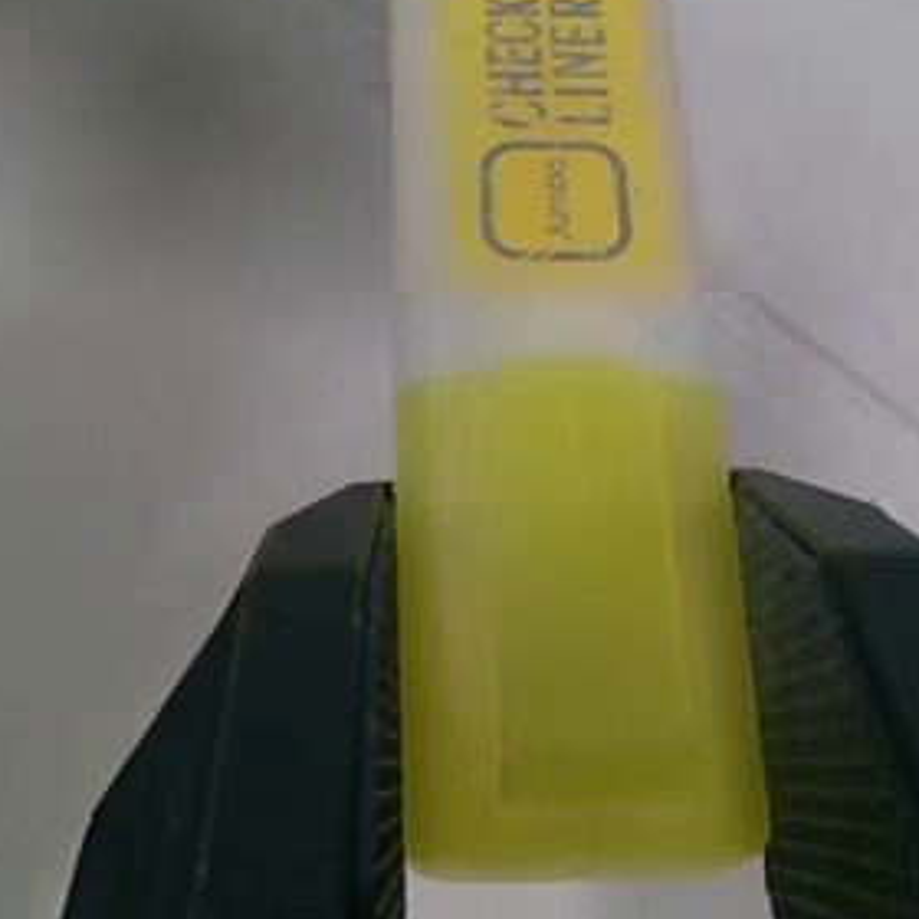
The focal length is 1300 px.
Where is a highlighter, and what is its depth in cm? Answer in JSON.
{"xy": [562, 487], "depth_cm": 9.1}
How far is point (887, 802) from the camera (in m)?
0.064
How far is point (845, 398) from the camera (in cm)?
27.4
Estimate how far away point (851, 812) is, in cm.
6.8
